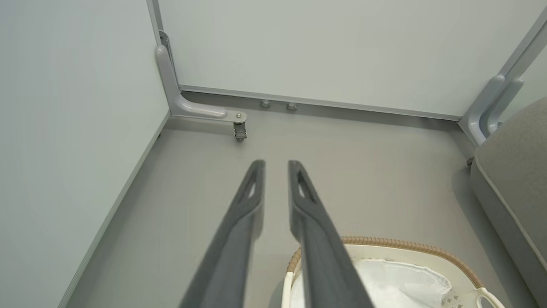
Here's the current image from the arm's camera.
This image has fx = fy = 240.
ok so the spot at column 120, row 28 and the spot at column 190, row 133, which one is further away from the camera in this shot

That would be the spot at column 190, row 133.

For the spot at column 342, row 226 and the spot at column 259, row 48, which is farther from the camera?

The spot at column 259, row 48 is the farther one.

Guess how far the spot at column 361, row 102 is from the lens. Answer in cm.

Around 76.8 cm.

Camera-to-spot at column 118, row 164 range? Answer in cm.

Depth: 44.5 cm.

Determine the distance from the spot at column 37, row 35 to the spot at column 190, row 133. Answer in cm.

roughly 47.0 cm

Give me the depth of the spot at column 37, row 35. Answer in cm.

Roughly 25.4 cm from the viewpoint.

